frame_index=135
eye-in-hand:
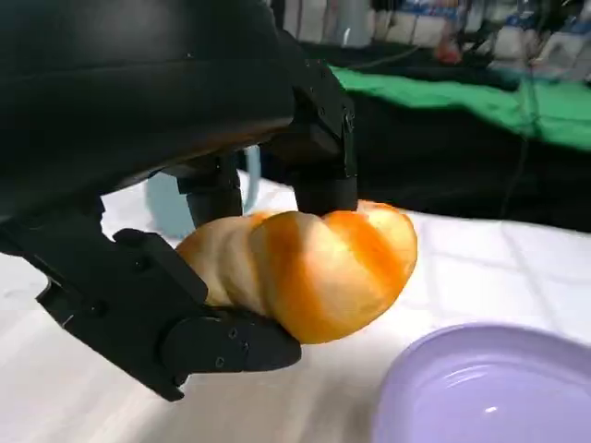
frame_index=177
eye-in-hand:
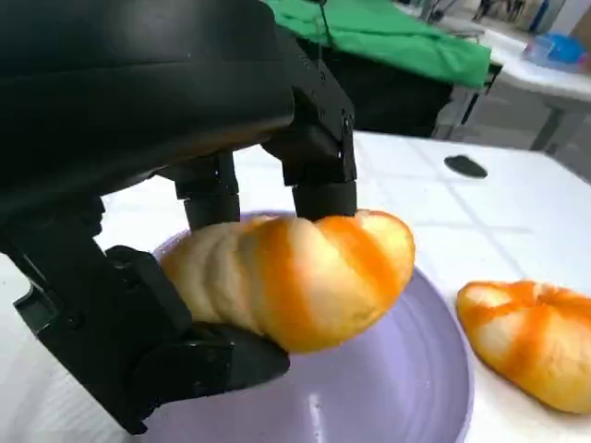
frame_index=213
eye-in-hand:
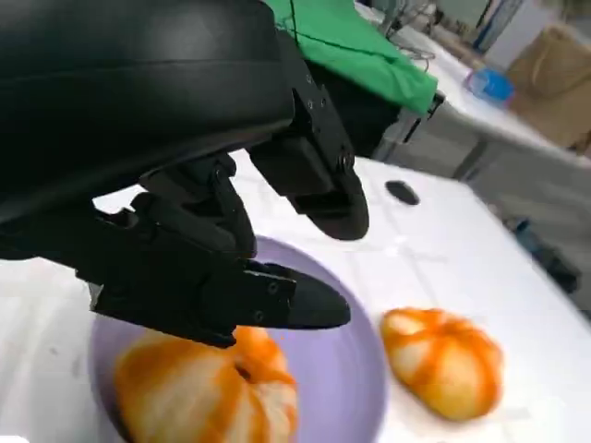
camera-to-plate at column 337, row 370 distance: 27.6 centimetres
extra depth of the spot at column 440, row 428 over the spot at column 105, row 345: 6.3 centimetres
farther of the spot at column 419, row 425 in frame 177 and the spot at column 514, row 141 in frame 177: The spot at column 514, row 141 in frame 177
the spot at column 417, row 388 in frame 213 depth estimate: 27.3 centimetres
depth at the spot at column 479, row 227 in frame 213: 57.1 centimetres
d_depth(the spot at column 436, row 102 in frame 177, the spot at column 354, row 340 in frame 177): 50.9 centimetres
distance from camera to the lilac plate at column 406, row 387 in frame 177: 20.5 centimetres
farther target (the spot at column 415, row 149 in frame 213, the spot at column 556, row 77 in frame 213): The spot at column 415, row 149 in frame 213
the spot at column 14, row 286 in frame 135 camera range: 24.7 centimetres
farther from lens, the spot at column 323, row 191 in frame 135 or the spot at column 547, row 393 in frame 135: The spot at column 547, row 393 in frame 135
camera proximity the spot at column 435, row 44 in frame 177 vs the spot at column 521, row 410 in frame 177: The spot at column 521, row 410 in frame 177
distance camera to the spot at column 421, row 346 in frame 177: 22.6 centimetres
